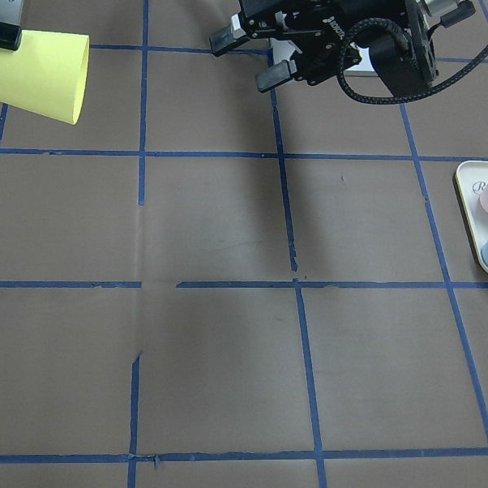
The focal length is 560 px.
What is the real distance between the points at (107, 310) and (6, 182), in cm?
28.5
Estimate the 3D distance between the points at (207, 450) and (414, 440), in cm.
28.0
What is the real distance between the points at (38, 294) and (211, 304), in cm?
25.8
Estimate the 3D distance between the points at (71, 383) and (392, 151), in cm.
65.7
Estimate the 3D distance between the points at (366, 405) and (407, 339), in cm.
12.2
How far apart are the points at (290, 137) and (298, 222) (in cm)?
17.0
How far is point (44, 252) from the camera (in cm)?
87.2
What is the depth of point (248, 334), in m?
0.823
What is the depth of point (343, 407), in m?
0.777
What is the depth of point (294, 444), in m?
0.748
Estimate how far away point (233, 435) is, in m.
0.753
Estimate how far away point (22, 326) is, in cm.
81.2
